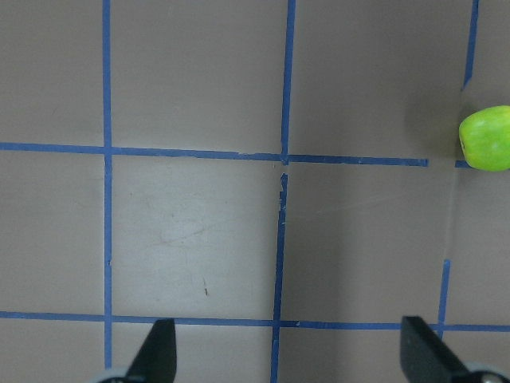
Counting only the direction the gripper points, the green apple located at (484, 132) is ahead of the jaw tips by 31.0 cm.
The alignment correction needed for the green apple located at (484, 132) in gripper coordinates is 26.5 cm right and 9.8 cm up.
